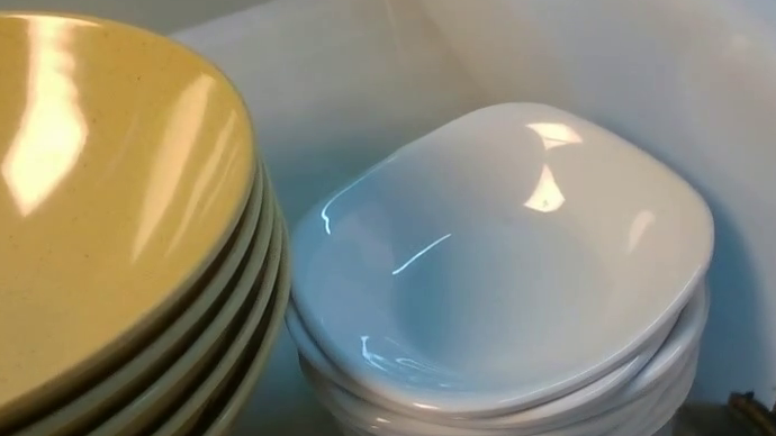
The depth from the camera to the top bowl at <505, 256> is 35 centimetres.
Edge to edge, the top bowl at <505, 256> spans 13 centimetres.
